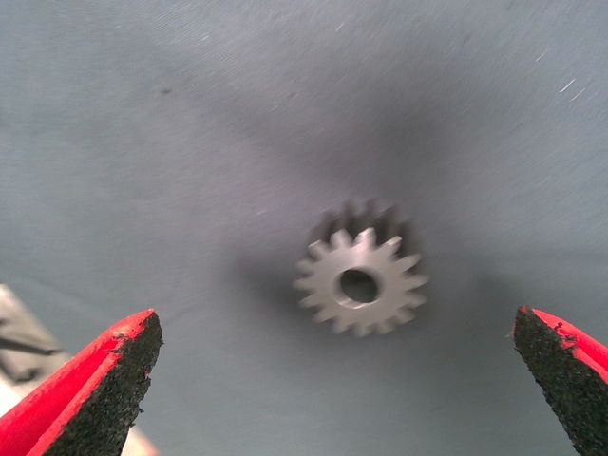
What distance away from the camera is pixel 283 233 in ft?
0.47

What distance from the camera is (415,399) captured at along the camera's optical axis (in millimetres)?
168

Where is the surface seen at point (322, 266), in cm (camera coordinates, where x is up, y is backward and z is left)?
(-1.0, -11.5, -0.5)

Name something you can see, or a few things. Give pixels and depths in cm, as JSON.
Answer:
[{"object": "gear", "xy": [360, 281], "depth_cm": 12.2}]

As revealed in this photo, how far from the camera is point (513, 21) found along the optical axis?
0.10 metres

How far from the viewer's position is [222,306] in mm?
168

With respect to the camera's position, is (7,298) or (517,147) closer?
(517,147)

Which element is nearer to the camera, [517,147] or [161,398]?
[517,147]

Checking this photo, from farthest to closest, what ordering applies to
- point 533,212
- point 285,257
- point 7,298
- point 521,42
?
1. point 7,298
2. point 285,257
3. point 533,212
4. point 521,42

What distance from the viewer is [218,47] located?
11.5 cm

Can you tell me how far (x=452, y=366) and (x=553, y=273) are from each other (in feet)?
0.18

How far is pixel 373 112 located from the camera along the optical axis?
114 mm

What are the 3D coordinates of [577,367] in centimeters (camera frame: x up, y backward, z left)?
(-2.7, -7.4, -5.6)

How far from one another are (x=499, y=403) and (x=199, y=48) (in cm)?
18.3

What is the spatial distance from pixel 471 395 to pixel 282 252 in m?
0.10

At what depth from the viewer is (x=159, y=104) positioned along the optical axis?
5.04 inches

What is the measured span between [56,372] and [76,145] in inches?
4.16

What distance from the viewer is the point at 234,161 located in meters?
0.13
